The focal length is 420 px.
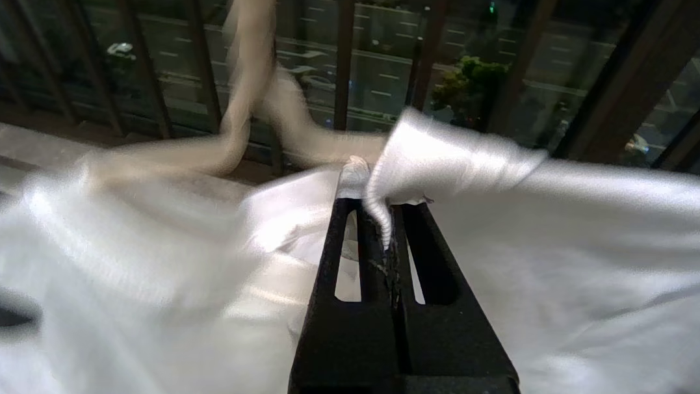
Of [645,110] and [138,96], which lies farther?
[138,96]

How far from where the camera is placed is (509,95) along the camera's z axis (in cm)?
65.5

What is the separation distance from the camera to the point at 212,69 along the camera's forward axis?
761 millimetres

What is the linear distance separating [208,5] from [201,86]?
0.172m

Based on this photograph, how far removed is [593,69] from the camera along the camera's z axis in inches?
23.66

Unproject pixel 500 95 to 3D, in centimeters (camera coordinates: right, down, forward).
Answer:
(23.4, -15.8, 65.6)

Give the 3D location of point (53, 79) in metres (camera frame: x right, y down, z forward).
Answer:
(-0.652, -0.258, 0.893)

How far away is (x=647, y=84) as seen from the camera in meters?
0.570

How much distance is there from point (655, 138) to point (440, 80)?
0.334 m

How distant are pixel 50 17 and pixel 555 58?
2.961 feet

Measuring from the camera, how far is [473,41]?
0.607 metres

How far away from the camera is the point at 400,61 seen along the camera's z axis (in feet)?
2.167

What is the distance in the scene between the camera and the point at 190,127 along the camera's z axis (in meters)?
0.882

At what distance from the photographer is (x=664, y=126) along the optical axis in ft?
2.057

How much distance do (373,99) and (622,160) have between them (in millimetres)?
411

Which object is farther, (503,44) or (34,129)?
(34,129)

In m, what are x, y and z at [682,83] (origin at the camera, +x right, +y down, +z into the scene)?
(0.449, -0.153, 0.569)

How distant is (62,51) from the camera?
0.838 meters

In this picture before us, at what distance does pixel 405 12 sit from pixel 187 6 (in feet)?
1.175

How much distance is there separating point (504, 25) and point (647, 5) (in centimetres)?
16.6
